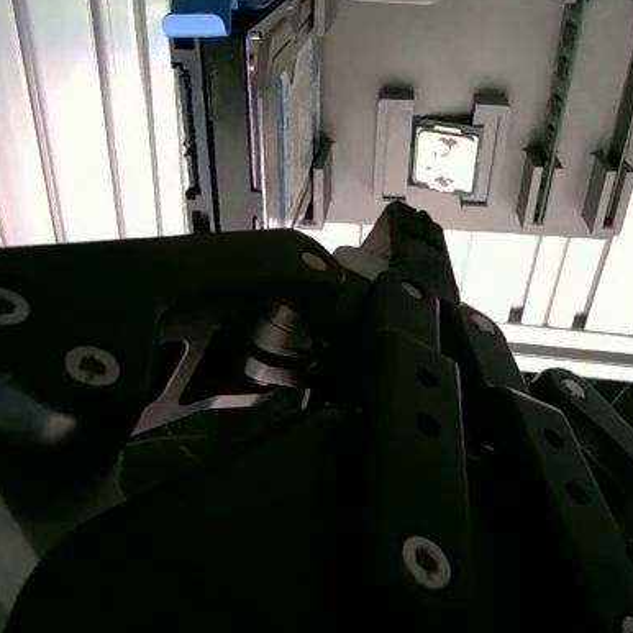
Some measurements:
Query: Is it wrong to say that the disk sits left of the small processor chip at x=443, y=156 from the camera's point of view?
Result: no
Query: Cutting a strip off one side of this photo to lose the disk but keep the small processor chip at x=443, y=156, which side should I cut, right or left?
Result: left
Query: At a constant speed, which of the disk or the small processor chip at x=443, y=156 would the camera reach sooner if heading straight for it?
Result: the disk
